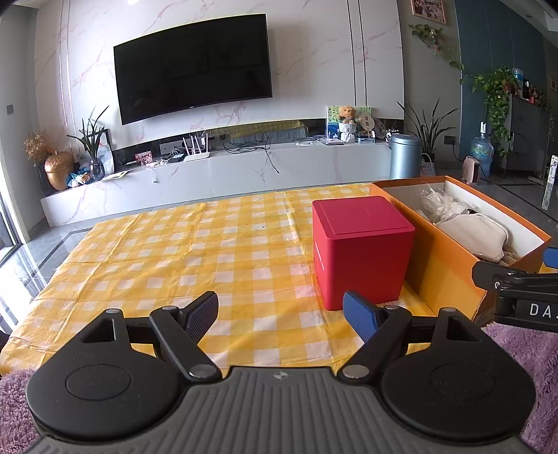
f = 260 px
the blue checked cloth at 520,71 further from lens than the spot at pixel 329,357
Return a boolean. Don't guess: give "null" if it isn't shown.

null

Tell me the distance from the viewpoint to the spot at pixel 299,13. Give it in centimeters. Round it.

147cm.

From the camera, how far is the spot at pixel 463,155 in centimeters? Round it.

220cm.

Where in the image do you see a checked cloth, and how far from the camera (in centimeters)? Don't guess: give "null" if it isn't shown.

209,251, 50cm

